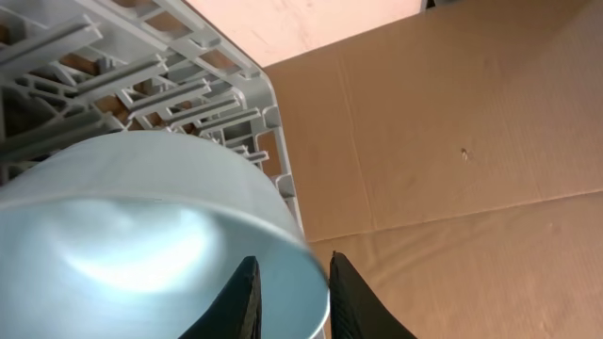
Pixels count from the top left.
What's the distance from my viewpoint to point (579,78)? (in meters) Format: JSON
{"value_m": 0.521}
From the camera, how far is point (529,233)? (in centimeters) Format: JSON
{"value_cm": 53.3}
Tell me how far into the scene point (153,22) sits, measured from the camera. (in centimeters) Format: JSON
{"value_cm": 26.0}
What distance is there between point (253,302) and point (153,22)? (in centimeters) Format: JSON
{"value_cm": 26.7}
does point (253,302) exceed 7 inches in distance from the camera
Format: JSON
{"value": false}
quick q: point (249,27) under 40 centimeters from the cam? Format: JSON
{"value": false}
